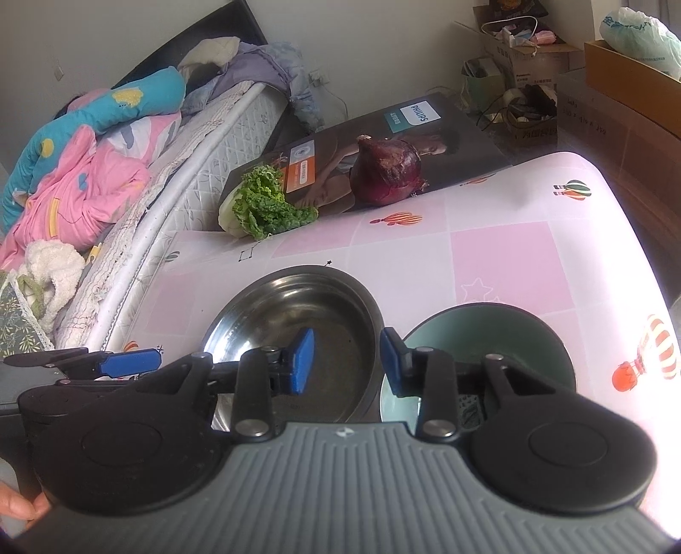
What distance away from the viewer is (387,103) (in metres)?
1.45

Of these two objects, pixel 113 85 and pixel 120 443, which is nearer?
pixel 120 443

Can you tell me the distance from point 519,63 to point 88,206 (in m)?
1.44

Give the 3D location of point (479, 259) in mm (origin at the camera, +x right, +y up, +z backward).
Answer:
(121, 2, -268)

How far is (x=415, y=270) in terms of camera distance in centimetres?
28.8

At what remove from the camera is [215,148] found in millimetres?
838

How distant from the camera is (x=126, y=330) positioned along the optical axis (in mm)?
491

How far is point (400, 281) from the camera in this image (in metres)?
0.29

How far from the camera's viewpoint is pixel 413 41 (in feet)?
3.89

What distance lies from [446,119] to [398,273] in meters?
0.40

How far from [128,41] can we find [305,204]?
176.0cm

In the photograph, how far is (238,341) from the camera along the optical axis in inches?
10.41

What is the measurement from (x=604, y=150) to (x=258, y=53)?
4.198ft

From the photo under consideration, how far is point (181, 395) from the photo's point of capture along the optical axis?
0.06 meters

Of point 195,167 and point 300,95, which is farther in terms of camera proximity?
point 300,95

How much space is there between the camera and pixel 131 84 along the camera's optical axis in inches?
29.45

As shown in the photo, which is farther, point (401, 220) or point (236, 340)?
point (401, 220)

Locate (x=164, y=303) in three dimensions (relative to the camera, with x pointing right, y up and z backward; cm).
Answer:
(-25.8, -6.0, -40.1)

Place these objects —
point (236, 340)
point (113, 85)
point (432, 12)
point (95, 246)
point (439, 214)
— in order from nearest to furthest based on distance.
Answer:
point (236, 340), point (439, 214), point (95, 246), point (432, 12), point (113, 85)

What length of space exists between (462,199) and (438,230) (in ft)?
0.21

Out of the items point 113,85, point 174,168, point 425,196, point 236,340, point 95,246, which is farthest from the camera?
point 113,85

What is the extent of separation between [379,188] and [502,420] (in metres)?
0.36

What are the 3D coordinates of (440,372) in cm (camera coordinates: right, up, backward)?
(2.6, -3.0, -8.0)
